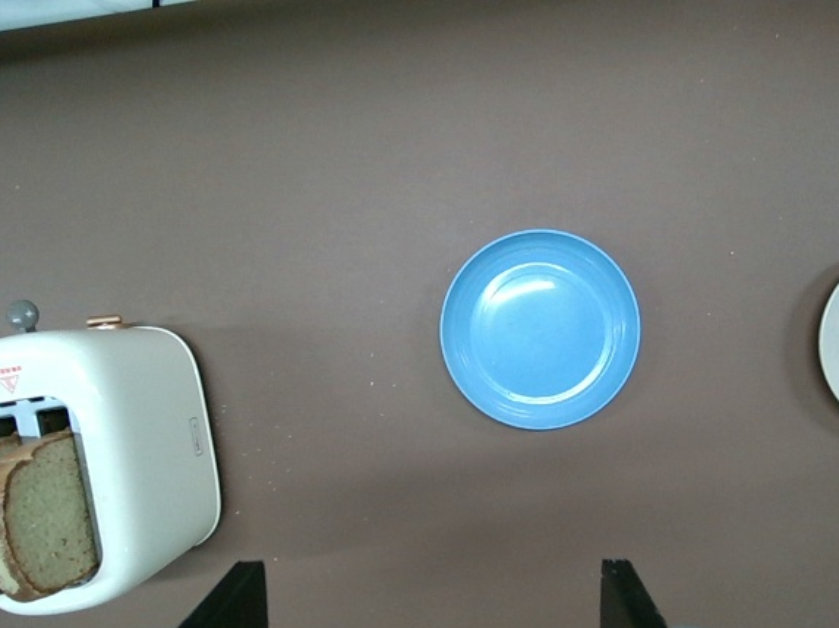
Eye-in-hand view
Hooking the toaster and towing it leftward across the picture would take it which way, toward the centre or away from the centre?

Away from the centre.

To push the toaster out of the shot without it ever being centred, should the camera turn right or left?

Right.

